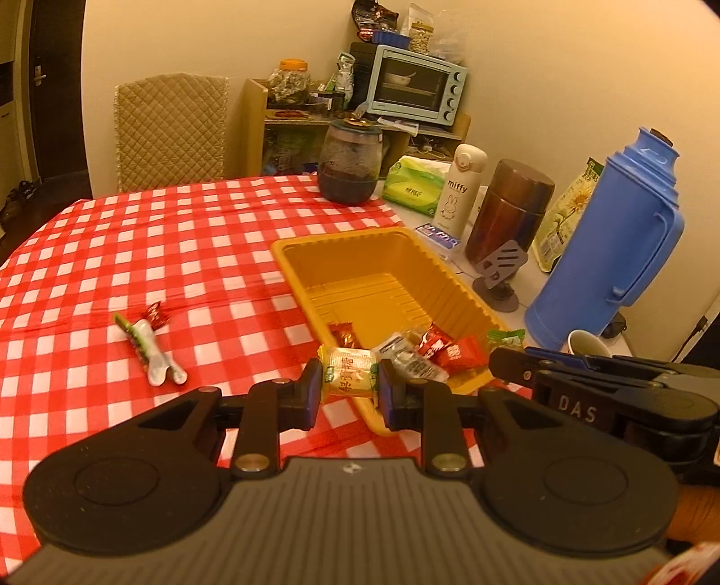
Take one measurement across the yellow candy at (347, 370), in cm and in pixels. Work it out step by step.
Physical span ≈ 2.2 cm
Edges: (346, 396), (348, 347)
Apparent span = sqrt((348 - 346)^2 + (396 - 347)^2) = 49 px
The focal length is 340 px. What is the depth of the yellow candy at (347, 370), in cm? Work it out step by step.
Depth = focal length * physical span / apparent span = 340 * 2.2 / 49 = 15.3 cm
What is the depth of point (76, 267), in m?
0.393
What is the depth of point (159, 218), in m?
0.520
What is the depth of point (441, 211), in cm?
63.2
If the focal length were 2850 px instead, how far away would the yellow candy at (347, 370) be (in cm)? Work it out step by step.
Depth = focal length * physical span / apparent span = 2850 * 2.2 / 49 = 128.0 cm
